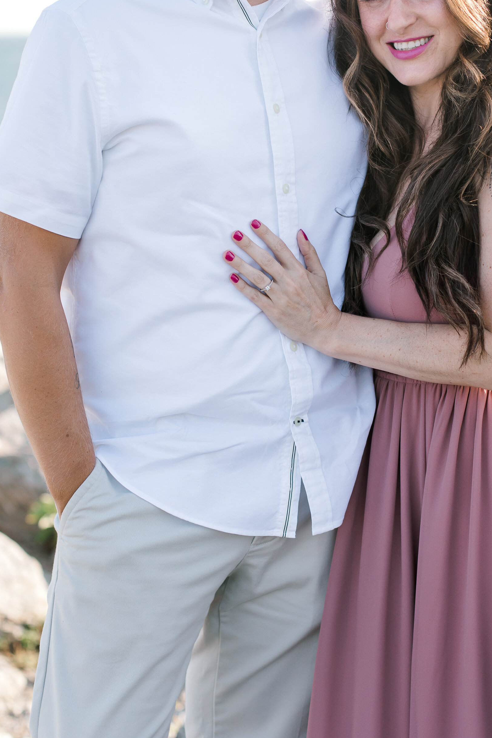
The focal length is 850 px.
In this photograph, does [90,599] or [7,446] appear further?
[7,446]

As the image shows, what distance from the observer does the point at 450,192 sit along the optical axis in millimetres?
2095

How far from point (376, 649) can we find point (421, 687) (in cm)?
14

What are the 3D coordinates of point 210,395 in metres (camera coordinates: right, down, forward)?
(-0.08, 0.06, 2.02)

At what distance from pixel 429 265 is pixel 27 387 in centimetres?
100

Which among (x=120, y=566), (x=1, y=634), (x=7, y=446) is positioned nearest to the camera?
(x=120, y=566)

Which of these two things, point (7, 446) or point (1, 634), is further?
point (7, 446)

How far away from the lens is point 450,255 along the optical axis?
6.81 ft

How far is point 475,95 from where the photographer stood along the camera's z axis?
2.15 metres

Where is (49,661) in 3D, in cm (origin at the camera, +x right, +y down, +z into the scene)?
(-45, 67, 205)

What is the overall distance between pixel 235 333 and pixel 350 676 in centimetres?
95

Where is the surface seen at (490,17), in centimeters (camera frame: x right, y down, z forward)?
(65, -93, 218)

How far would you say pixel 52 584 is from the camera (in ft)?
6.97

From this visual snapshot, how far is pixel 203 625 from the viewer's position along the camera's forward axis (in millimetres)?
2313

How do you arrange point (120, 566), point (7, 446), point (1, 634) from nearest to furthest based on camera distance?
point (120, 566) < point (1, 634) < point (7, 446)

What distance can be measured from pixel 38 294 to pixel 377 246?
90cm

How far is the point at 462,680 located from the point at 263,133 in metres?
1.39

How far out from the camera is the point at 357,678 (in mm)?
2195

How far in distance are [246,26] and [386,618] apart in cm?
150

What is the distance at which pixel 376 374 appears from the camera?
236cm

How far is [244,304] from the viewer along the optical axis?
2051 mm

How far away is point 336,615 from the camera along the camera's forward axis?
7.39 feet

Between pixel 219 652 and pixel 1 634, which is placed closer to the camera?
pixel 219 652
